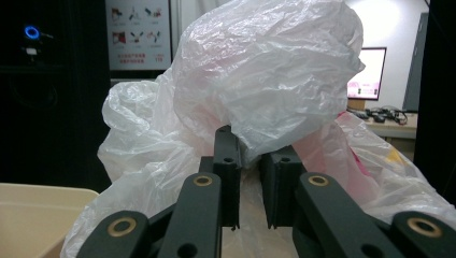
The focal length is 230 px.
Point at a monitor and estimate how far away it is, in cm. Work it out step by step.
Position in the image: (362, 85)
Edge pixels: (361, 98), (370, 48)
Span in the image = √((370 − 361)² + (98 − 48)²) = 51 px
True span ≈ 32.9 cm
Depth = focal length × true span / span in the image = 230 × 32.9 / 51 = 148.4 cm
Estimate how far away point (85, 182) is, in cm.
154.8
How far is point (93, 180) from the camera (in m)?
1.565
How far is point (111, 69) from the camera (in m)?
1.660
